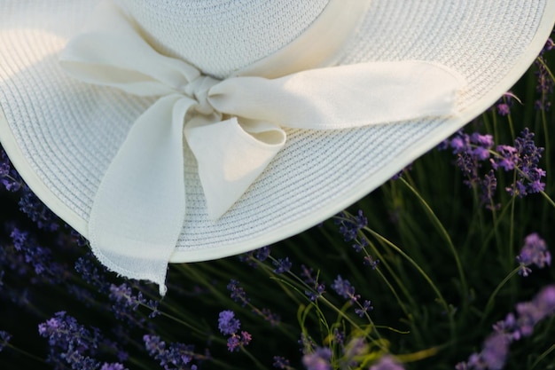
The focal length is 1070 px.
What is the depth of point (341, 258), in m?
0.96
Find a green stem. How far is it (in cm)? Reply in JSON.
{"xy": [446, 239], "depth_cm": 84.1}
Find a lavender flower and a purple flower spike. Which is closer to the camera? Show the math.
Lavender flower: at (543, 80), depth ~ 83.5 cm
Purple flower spike: at (533, 254), depth ~ 65.7 cm
Comparison: 65.7 < 83.5
Closer: purple flower spike
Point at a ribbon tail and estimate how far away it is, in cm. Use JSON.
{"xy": [344, 96], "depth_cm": 77.1}
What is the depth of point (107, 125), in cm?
84.7
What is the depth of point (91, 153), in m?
0.83
